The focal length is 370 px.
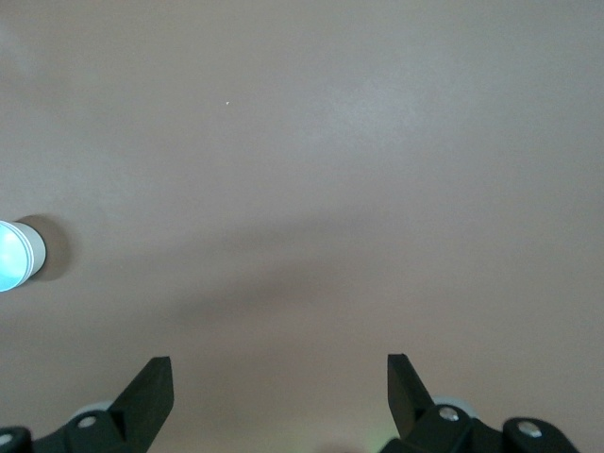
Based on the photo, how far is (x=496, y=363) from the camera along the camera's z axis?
25.33 inches

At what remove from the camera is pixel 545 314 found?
62.3cm

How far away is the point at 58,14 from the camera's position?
0.589 m

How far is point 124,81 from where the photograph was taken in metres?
0.601

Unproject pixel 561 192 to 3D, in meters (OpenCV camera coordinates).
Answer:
(0.417, -0.057, 0.588)

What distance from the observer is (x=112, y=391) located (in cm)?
70.2

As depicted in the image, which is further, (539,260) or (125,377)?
(125,377)

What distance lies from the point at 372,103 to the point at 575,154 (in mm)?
333

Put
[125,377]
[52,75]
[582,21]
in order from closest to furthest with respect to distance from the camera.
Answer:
[582,21]
[52,75]
[125,377]

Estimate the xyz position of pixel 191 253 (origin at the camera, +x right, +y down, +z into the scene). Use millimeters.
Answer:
(-200, 45, 644)

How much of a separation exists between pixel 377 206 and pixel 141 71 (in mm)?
449

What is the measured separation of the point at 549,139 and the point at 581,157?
0.059 meters

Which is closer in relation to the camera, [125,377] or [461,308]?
[461,308]

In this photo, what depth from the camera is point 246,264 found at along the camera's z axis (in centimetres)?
64.1

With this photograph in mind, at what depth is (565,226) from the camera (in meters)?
0.596

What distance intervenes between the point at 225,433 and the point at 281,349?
21.3 cm

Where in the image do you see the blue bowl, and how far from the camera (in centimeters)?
[11, 257], 58.3 centimeters

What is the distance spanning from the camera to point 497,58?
0.560 metres
